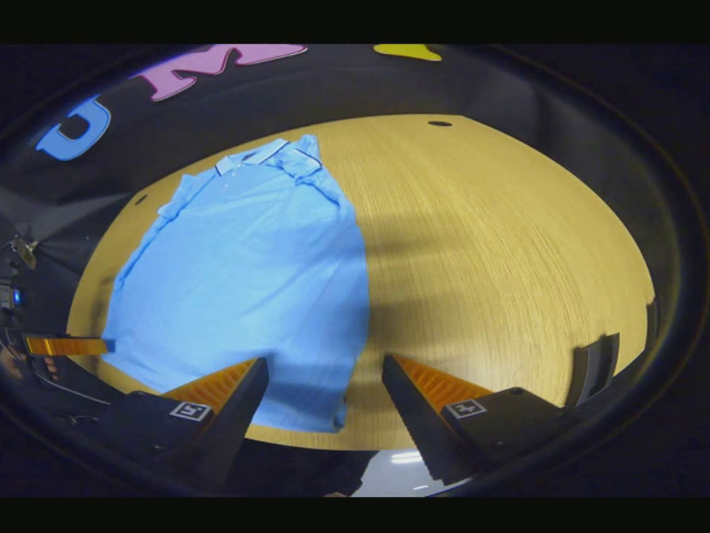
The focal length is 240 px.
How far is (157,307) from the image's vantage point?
0.230 metres

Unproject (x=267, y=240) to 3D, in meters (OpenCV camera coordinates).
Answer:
(-0.100, -0.035, 0.268)

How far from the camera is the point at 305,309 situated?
202 mm

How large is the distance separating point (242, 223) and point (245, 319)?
0.537ft

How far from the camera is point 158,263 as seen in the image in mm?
288

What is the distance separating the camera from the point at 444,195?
0.273 metres

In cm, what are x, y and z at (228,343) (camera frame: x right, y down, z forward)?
(-11.3, 7.8, 18.9)

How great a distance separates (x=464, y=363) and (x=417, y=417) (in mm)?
84

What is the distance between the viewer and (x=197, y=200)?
0.388m

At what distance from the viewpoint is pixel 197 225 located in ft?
1.087

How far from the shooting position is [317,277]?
22.2 cm

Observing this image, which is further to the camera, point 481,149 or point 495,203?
point 481,149

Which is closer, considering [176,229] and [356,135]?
[176,229]

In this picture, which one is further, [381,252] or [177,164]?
[177,164]

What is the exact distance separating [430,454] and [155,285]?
371 mm

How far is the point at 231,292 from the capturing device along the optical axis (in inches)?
8.94

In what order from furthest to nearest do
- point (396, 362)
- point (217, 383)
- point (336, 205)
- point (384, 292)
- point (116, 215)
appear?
point (116, 215), point (336, 205), point (384, 292), point (396, 362), point (217, 383)

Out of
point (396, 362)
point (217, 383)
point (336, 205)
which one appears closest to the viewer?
point (217, 383)

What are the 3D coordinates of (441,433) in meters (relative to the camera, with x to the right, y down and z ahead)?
(0.037, 0.068, 0.066)

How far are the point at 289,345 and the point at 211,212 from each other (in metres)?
0.303

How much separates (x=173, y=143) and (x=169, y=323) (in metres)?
0.640

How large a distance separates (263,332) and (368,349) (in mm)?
92

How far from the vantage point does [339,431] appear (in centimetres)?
13.7
